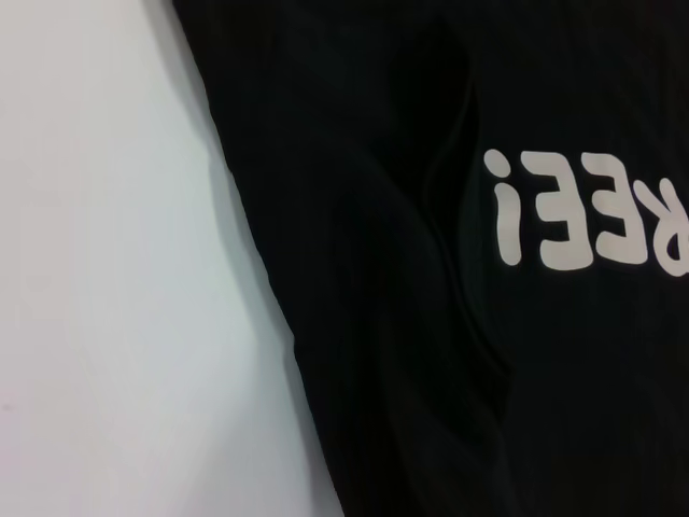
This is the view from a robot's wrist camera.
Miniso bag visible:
no
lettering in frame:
yes
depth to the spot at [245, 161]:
8 inches
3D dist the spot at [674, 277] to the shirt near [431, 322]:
7 inches
